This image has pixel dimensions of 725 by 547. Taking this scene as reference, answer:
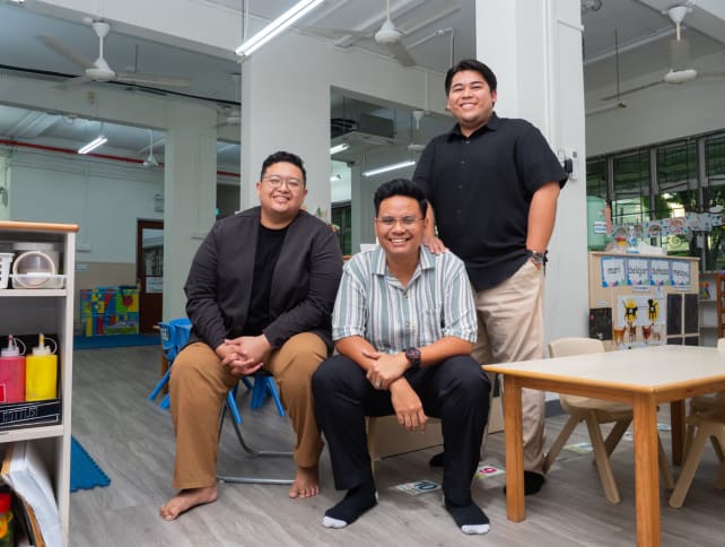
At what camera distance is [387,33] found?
4543 mm

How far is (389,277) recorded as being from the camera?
2.06 m

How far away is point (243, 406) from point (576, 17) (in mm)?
3207

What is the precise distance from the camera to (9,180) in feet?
33.4

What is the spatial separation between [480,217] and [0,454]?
1.77 m

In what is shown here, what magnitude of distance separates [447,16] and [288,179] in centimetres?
421

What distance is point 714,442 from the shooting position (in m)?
2.30

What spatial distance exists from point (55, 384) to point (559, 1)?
3381 millimetres

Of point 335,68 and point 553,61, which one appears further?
point 335,68

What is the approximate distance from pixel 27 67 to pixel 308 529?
7168 mm

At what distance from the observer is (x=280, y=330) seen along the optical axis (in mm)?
2141

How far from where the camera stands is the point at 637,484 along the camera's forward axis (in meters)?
1.48

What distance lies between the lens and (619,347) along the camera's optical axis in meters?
3.62

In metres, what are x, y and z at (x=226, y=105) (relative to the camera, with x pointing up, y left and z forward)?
(2.20, 1.79, 7.75)

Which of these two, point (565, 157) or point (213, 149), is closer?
point (565, 157)

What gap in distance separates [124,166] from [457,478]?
11003mm

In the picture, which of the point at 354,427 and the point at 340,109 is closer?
the point at 354,427

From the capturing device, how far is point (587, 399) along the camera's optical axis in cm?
217

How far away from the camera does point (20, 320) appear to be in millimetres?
1819

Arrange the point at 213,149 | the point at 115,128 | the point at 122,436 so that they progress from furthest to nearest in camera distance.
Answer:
the point at 115,128 > the point at 213,149 > the point at 122,436

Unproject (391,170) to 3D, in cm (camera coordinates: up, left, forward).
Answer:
(184, -51, 1052)

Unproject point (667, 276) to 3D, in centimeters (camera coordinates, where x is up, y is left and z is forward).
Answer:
(-2, -212, 409)

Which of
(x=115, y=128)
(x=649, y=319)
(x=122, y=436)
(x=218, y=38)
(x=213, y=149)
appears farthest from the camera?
(x=115, y=128)
